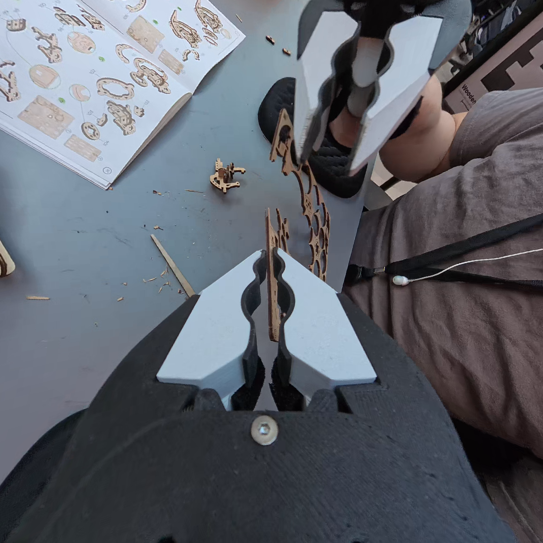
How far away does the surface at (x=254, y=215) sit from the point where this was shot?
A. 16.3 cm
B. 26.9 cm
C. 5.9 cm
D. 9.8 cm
B.
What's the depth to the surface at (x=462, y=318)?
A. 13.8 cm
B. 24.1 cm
B.
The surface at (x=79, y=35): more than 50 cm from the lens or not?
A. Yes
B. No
B.
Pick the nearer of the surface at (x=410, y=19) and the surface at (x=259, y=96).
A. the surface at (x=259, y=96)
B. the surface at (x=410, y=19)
B.
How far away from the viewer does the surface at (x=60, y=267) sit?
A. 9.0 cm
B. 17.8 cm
B.
